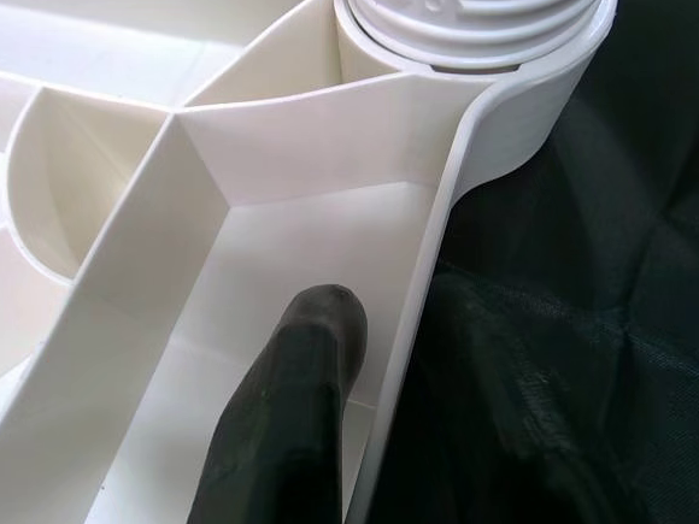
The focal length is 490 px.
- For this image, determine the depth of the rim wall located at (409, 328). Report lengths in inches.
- Roughly 3 inches
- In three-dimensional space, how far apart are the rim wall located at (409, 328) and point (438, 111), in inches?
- Roughly 2 inches
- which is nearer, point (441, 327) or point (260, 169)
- Point (441, 327)
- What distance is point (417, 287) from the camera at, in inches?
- Roughly 3 inches
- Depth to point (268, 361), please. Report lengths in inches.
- Roughly 3 inches
